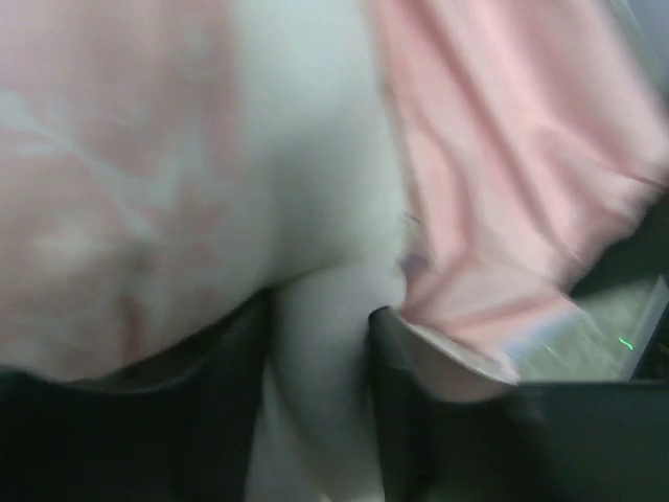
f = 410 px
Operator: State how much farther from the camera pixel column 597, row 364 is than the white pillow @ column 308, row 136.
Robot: about 247mm
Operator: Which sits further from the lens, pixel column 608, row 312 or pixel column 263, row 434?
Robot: pixel column 608, row 312
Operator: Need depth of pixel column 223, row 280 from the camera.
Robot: about 114mm
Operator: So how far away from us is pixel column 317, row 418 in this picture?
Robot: about 121mm
